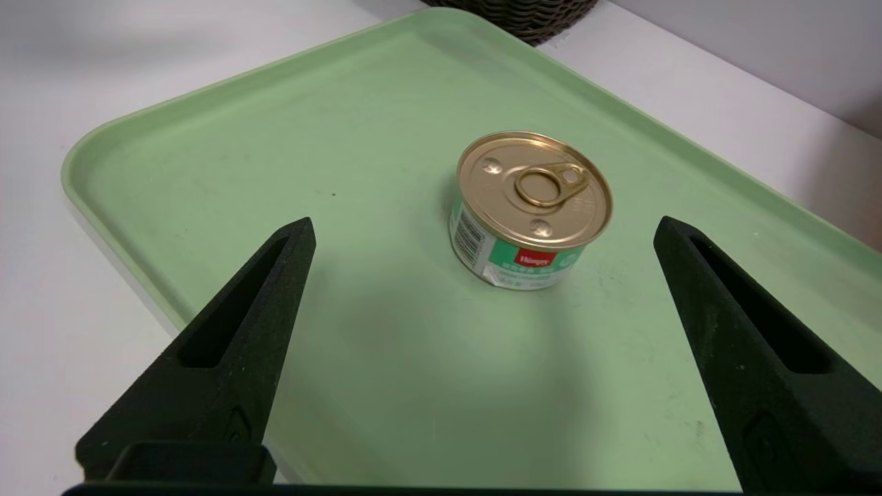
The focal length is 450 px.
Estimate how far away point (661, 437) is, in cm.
16.5
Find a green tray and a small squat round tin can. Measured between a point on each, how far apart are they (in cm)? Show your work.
Green tray: at (464, 383), depth ≈ 16.7 cm
Small squat round tin can: at (534, 204), depth ≈ 18.0 cm
Offset in the image plane ≈ 7.4 cm
Depth offset = 18.0 - 16.7 = 1.3 cm
Total distance = √(offset in the image plane² + depth offset²) = √(7.4² + 1.3²) = 7.5 cm
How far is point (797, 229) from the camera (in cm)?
24.5
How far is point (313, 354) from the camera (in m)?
0.165
